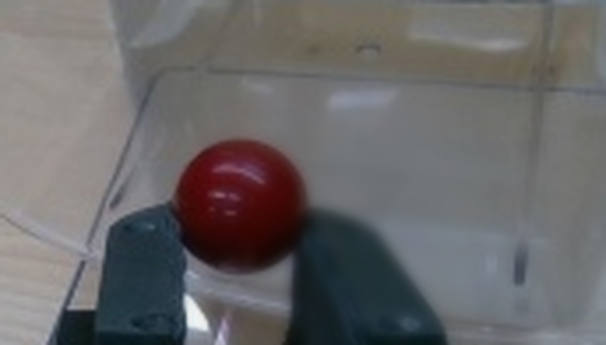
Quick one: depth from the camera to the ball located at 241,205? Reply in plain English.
About 0.103m.
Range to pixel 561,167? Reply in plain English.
Close to 0.142m.
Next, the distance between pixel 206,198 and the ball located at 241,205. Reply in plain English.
Looks like 0.005m.
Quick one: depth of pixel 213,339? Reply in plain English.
0.251m, roughly.
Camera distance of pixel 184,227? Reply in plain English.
Somewhere near 0.109m.
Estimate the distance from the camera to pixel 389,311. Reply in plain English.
Depth: 0.081m.
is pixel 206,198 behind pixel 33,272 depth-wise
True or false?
False
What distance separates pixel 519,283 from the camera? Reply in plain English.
The depth is 0.152m.
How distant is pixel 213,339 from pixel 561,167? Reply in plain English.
About 0.143m, straight-line.
